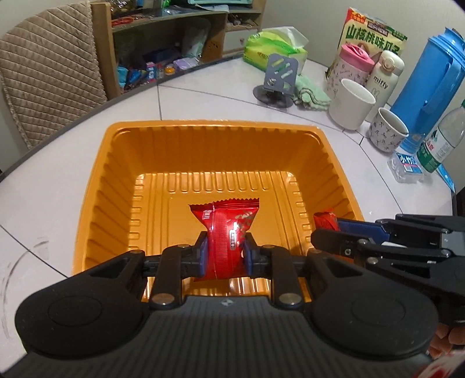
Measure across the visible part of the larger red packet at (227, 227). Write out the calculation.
True size ≈ 5.4 cm
Opposite edges: (224, 200), (235, 276)
Apparent size = √((235 − 224)² + (276 − 200)²) = 77 px
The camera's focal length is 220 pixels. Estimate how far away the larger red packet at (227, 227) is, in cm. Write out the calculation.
Depth = focal length × true size / apparent size = 220 × 5.4 / 77 = 15.4 cm
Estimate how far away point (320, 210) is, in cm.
24.5
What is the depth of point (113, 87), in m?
0.740
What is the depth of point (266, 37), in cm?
44.8
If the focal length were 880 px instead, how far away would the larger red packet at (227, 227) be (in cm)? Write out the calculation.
Depth = focal length × true size / apparent size = 880 × 5.4 / 77 = 61.7 cm
